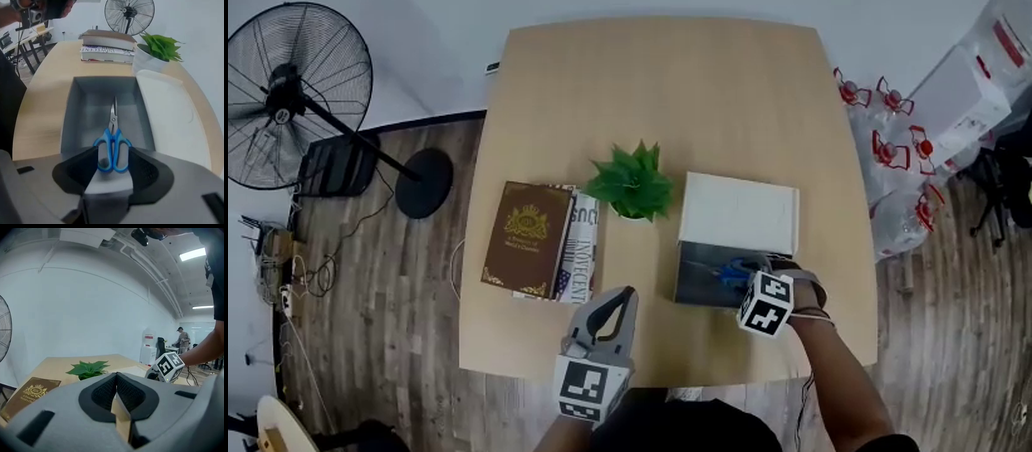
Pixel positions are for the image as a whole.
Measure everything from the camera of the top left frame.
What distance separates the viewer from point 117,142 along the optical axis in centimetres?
13.4

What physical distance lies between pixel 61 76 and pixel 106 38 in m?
0.23

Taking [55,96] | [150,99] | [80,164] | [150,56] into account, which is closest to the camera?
[80,164]

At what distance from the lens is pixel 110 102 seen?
0.18 metres

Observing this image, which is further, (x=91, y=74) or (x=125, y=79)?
(x=91, y=74)

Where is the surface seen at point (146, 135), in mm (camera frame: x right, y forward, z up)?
(68, 142, -47)

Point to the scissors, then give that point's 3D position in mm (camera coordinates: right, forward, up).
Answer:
(113, 131), at (3, 147, -37)

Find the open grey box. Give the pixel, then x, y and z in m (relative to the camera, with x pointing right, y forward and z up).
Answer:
(80, 112), at (-0.068, 0.158, -0.002)

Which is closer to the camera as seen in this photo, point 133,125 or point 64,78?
point 133,125

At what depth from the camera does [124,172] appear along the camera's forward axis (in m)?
0.12

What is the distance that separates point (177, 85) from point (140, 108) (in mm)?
117

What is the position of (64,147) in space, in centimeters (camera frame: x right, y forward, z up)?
(-6.4, 9.0, -4.8)

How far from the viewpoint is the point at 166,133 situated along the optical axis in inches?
3.84

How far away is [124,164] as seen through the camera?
0.412 feet

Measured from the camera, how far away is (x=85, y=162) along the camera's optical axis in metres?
0.08

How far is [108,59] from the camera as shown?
270 millimetres

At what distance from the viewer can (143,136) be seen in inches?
5.99

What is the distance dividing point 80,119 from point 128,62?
0.980 ft

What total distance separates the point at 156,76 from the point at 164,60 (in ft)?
0.24
